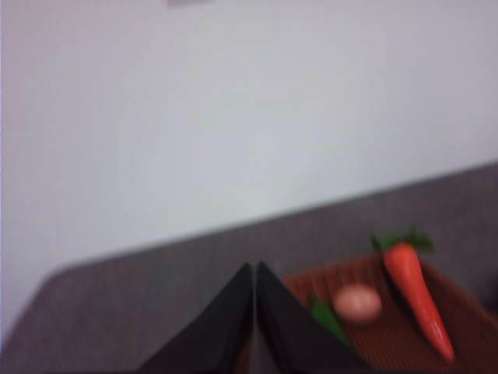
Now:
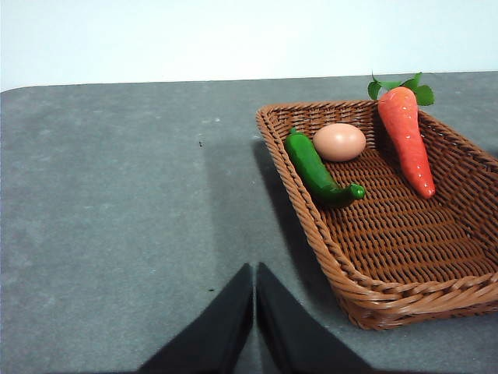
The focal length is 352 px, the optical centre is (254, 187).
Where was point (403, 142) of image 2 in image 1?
[415, 303]
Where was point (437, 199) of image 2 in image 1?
[459, 362]
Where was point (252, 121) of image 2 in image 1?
hidden
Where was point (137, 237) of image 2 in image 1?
out of view
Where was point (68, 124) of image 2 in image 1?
[112, 309]
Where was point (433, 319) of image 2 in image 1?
out of view
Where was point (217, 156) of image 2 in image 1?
hidden
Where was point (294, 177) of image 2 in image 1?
out of view
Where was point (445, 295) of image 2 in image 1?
out of view
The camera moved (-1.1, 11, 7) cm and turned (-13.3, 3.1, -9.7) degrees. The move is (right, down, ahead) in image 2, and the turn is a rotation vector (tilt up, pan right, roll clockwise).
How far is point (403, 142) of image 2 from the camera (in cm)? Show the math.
Match in image 1: (415, 303)
Lens distortion: small
Corrected for the turn = (415, 303) rotated by (13.3, -3.1, 9.7) degrees = (371, 238)
Disparity in y = 238 - 142 = 96 px
Pixels from centre = 238 - 187 = 51 px
Depth = (focal length * move down - pixels from centre * move ahead) / disparity = (352 * 11 - 51 * 7) / 96 = (3872 - 357) / 96 = 3515 / 96 = 36.6 cm
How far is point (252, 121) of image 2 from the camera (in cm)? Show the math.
Match in image 1: hidden, so can't triangulate
Depth ≈ 54.1 cm
